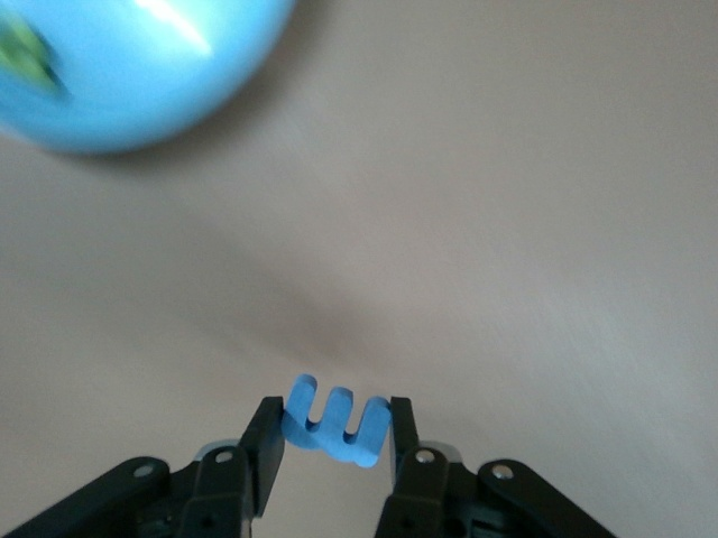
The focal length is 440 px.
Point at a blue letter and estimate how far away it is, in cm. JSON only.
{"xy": [336, 420], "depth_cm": 14.6}
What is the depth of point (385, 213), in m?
0.208
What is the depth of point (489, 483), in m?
0.105
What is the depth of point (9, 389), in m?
0.227
